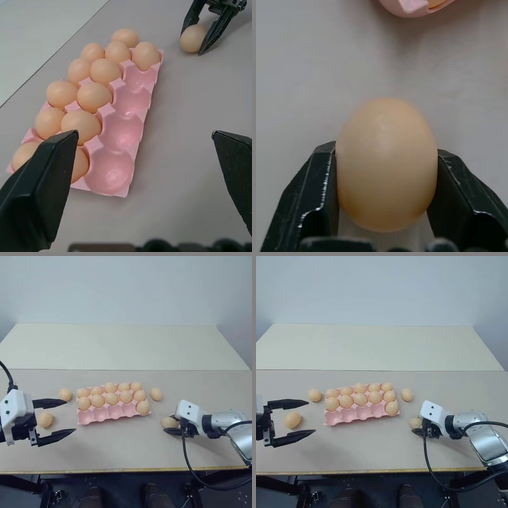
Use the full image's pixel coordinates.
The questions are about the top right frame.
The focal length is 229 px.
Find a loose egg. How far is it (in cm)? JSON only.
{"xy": [385, 156], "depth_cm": 7.0}
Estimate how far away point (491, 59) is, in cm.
12.1
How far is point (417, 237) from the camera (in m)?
0.090
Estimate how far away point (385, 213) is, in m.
0.071
